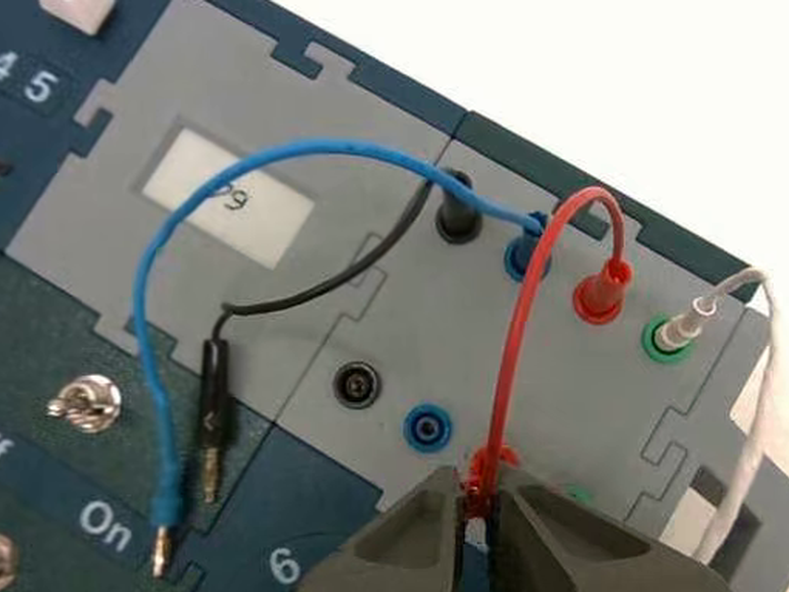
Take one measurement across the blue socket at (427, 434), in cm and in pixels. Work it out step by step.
Actual span ≈ 1.4 cm
Endpoints: (427, 404), (427, 453)
Span in pixels = 453 - 404 = 49 px
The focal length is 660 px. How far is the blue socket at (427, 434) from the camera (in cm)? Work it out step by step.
Distance = focal length × actual span / span in pixels = 660 × 1.4 / 49 = 18.9 cm
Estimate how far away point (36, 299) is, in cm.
19.6
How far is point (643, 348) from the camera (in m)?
0.188
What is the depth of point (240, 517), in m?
0.187
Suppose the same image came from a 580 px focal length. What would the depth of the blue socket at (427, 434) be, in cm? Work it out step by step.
Distance = focal length × actual span / span in pixels = 580 × 1.4 / 49 = 16.6 cm
